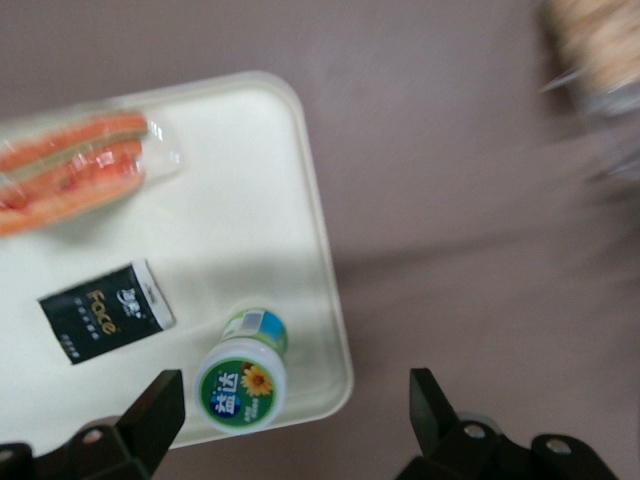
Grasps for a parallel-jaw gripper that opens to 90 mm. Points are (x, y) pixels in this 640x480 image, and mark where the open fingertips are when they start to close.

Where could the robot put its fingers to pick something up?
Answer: [[188, 354], [299, 387]]

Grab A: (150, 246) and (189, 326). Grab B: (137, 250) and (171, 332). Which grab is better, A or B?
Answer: B

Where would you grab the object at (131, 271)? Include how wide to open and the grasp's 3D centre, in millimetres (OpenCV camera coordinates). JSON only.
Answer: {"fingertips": [[92, 263], [135, 349]], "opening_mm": 72, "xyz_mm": [-158, 50, 288]}

